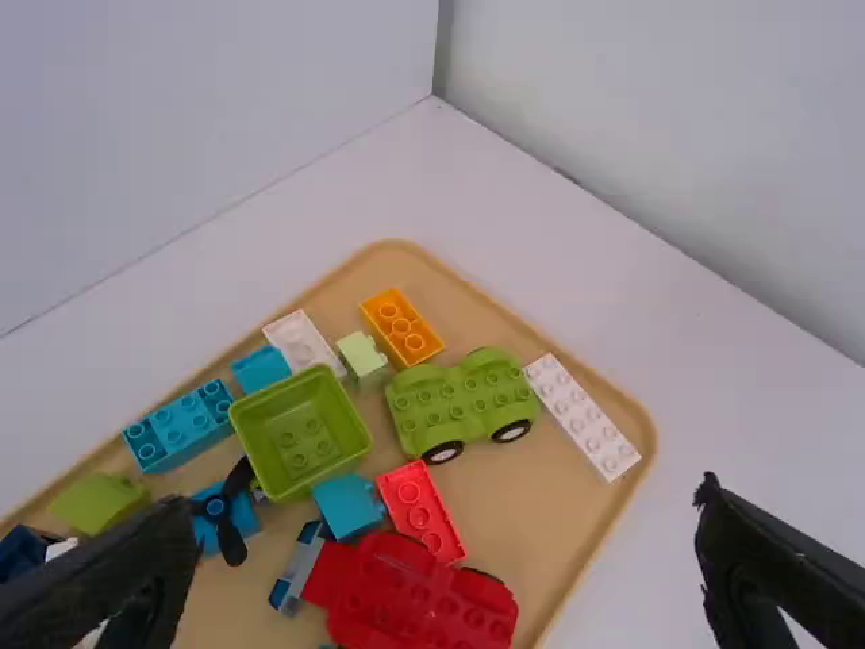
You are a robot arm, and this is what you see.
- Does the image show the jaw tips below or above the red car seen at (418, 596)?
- The jaw tips appear above the red car seen at (418, 596) in the image.
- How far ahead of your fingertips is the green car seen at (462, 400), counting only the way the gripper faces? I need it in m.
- 0.222 m.
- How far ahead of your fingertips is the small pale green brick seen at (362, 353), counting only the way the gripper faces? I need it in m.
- 0.236 m.
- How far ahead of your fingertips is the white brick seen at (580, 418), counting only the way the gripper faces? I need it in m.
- 0.229 m.
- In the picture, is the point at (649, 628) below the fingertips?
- Yes.
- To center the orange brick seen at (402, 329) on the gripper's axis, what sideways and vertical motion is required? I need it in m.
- The alignment correction needed for the orange brick seen at (402, 329) in the end effector's frame is 0.031 m to the left and 0.094 m down.
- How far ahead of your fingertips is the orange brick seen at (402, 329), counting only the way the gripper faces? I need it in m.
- 0.270 m.
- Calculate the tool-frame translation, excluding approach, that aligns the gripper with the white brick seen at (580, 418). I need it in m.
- To line the gripper up with the white brick seen at (580, 418) in its own frame, it should move 0.093 m to the right and 0.142 m down.
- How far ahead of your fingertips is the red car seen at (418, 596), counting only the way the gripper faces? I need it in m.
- 0.112 m.
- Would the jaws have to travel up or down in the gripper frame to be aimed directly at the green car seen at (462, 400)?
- In the gripper's frame, the vertical direction toward the green car seen at (462, 400) is down.
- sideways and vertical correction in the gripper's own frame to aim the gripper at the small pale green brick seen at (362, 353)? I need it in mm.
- It's 54 mm to the left and 95 mm down in the gripper's frame.
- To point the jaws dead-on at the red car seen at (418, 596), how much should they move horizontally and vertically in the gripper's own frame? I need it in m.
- To line the gripper up with the red car seen at (418, 596) in its own frame, it should move 0.014 m to the left and 0.170 m down.
